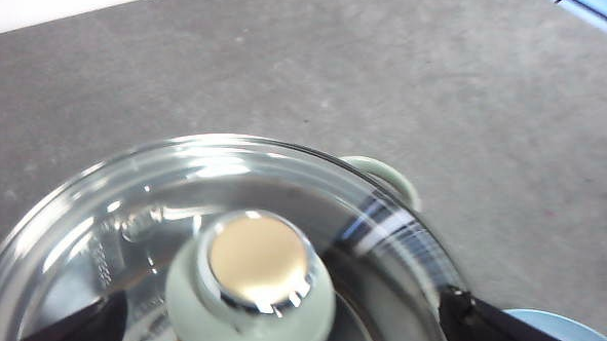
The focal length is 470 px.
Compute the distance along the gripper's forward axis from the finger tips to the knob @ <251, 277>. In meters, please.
0.043
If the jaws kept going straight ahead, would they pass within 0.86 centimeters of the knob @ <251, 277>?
No.
